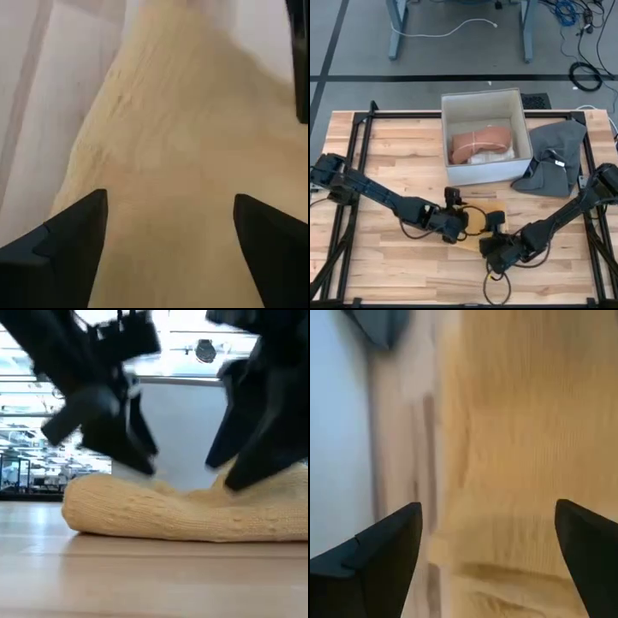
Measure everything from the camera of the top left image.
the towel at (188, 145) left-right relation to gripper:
right
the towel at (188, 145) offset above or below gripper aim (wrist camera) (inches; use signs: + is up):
0.1
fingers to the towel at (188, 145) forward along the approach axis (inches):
2.5
